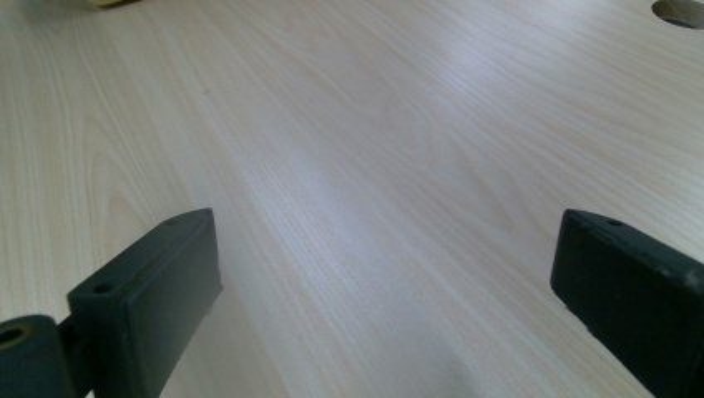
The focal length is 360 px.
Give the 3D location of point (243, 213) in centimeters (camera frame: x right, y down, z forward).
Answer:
(-5.9, 0.8, 19.6)

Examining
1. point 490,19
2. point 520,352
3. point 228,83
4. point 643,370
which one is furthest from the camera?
point 490,19

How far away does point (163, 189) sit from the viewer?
208mm

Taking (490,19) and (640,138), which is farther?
(490,19)

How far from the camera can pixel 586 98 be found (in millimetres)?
240

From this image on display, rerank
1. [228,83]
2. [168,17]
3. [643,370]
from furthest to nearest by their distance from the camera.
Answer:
[168,17] → [228,83] → [643,370]

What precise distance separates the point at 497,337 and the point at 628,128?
167 millimetres

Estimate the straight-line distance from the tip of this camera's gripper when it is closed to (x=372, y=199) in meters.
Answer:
0.086

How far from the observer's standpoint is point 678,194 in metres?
0.193

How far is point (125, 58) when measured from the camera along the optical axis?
0.291 meters

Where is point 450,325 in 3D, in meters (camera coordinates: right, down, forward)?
(0.043, 0.055, 0.156)

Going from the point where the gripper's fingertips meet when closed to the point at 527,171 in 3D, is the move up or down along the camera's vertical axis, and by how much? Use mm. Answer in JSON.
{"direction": "up", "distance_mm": 22}

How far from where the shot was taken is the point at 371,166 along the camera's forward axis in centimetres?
21.2

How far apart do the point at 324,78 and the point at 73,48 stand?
22.2cm

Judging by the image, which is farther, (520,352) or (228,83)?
(228,83)

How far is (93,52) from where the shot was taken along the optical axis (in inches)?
11.79

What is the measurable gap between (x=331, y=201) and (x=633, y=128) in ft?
0.636

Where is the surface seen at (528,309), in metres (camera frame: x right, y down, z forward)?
(0.079, 0.049, 0.159)

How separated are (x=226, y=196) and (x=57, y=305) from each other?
93mm

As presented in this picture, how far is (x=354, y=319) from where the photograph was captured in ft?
0.524

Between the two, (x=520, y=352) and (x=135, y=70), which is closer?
(x=520, y=352)

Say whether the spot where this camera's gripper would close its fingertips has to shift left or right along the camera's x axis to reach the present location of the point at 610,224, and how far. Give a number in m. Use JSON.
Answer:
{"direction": "right", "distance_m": 0.053}

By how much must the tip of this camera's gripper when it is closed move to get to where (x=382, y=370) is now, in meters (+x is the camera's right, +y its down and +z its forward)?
(0.004, 0.064, 0.035)

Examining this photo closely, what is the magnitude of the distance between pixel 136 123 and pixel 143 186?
6.0 cm

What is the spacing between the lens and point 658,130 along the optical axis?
0.726 ft

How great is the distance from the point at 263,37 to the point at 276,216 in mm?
183

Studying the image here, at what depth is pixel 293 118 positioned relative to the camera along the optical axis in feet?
0.786
